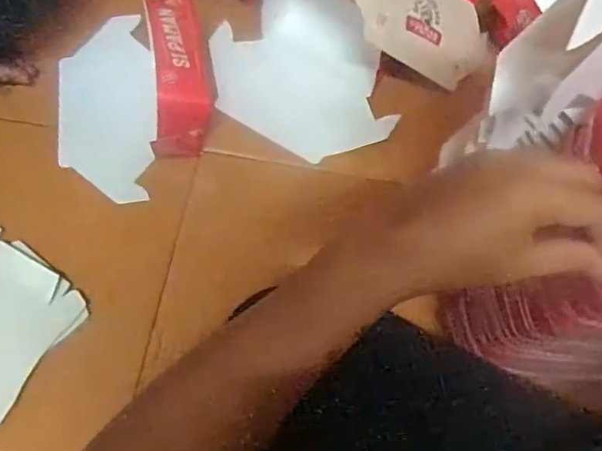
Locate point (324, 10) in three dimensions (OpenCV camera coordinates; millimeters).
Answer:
(33, -317, 835)

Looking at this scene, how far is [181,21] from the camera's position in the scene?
68.2 cm

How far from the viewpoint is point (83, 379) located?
0.626m

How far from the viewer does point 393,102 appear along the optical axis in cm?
78.1

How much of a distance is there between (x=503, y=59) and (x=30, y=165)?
0.613 metres

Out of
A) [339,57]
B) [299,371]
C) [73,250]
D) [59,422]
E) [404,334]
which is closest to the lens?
[299,371]

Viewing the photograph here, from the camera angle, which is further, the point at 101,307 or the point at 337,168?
the point at 337,168

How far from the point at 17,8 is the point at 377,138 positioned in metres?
0.553

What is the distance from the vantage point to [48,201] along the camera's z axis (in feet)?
2.332

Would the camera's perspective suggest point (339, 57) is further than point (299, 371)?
Yes

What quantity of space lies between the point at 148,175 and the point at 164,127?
0.353 feet

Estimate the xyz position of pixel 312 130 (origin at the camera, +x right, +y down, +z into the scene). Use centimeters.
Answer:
(1.6, -14.9, 89.5)

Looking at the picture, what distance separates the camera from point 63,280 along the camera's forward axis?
2.178ft

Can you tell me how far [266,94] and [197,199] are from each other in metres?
0.224

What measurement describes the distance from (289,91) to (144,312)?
0.404m

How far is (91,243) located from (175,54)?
0.816 feet

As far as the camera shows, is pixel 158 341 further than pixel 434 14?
No

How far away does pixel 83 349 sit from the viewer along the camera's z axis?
2.089 feet

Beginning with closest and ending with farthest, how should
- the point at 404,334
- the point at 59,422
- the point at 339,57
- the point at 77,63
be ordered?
1. the point at 404,334
2. the point at 59,422
3. the point at 77,63
4. the point at 339,57

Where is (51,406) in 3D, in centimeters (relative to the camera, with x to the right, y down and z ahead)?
(-27.3, 19.7, 61.0)

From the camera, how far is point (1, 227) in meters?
0.692

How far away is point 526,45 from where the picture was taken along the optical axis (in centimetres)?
36.5

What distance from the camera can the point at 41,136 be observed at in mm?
759
